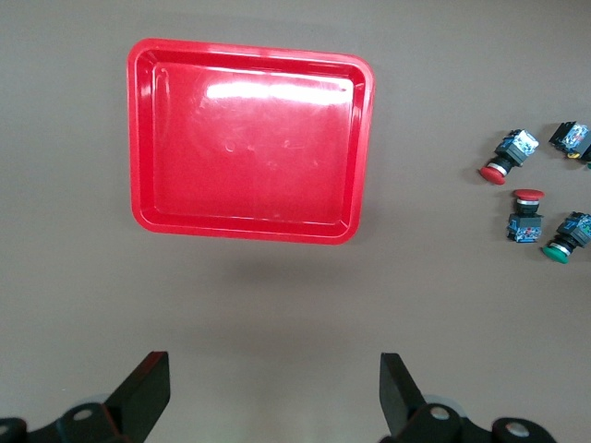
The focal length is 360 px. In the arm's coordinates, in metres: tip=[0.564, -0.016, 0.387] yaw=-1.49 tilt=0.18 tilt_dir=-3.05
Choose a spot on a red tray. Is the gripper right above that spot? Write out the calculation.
Red tray: pixel (249, 137)
Where the gripper would land: (290, 199)
Gap right in the picture ≈ -0.057 m
Gap up in the picture ≈ 0.091 m
Picture right, in the arm's axes = (cos(yaw), sin(yaw)) = (cos(-1.49), sin(-1.49)) = (0.081, -0.997)
Picture up, in the arm's axes = (-sin(yaw), cos(yaw)) = (0.997, 0.081)
Move = gap right · picture right + gap up · picture up = -0.057 · (0.081, -0.997) + 0.091 · (0.997, 0.081) = (0.086, 0.064) m
Target = tip + move = (0.564, -0.016) + (0.086, 0.064) = (0.650, 0.048) m
Length of the move = √(0.086² + 0.064²) = 0.107 m
Lined up (within 0.02 m)? 0.107 ≥ 0.02, so no
